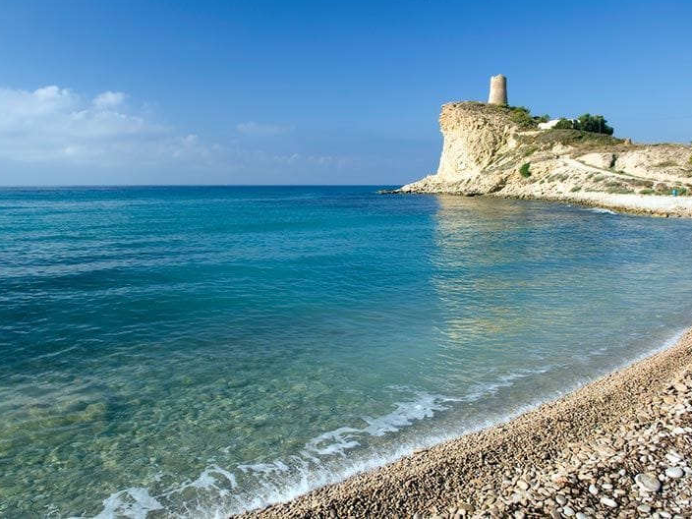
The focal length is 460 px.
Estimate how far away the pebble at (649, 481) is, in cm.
533.6
